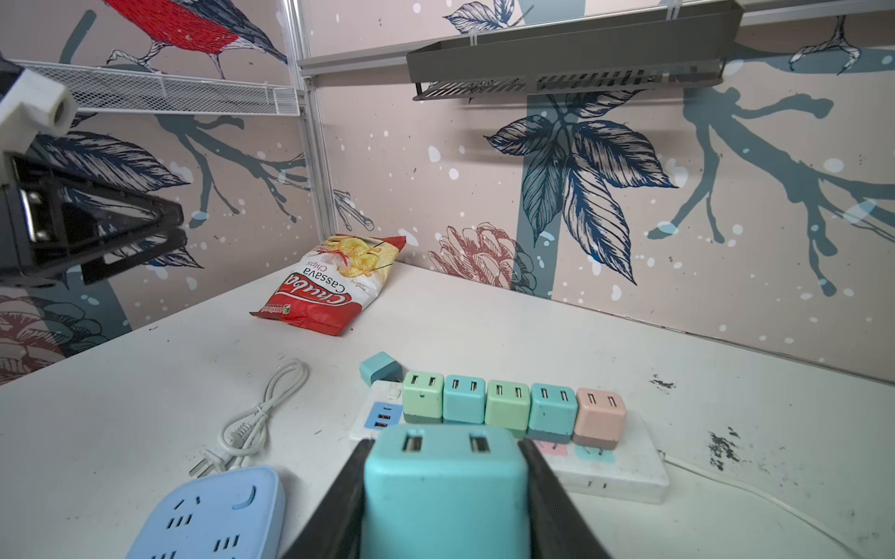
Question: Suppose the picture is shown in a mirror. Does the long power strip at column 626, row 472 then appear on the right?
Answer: no

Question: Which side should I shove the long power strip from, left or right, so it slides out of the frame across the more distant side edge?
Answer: right

